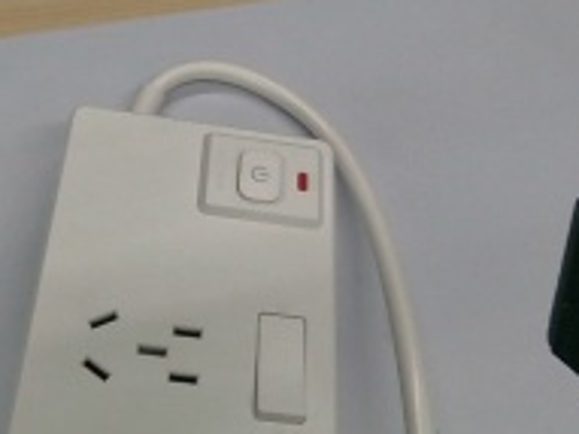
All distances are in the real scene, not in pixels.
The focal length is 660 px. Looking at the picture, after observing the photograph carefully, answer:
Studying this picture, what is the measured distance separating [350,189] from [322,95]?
45mm

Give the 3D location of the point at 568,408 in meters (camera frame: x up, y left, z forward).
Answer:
(-0.062, -0.088, 0.225)

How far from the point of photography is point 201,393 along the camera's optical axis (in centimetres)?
17.1

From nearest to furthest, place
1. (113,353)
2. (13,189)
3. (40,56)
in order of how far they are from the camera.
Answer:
(113,353), (13,189), (40,56)

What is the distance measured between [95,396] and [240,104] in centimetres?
12.4

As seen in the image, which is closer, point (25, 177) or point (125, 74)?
point (25, 177)

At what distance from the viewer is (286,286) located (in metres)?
0.191

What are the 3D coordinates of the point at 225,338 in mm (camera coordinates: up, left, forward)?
(-33, 18, 180)

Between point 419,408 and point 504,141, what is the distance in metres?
0.127

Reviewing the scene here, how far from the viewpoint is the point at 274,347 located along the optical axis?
0.598ft

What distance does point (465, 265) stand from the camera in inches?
9.41

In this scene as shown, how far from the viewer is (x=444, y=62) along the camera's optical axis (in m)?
0.280

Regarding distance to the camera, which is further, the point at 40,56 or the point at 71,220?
the point at 40,56

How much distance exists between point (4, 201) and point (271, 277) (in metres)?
0.093

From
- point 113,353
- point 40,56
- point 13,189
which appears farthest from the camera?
point 40,56

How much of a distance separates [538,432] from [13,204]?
7.21 inches

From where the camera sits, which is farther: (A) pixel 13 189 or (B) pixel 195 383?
(A) pixel 13 189

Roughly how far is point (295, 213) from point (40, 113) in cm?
10.0

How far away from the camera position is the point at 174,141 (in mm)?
205

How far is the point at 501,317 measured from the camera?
23.4 centimetres

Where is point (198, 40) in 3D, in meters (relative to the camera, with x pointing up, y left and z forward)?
(0.069, 0.036, 0.255)

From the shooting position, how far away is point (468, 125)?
0.268 meters

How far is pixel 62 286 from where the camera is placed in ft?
0.570
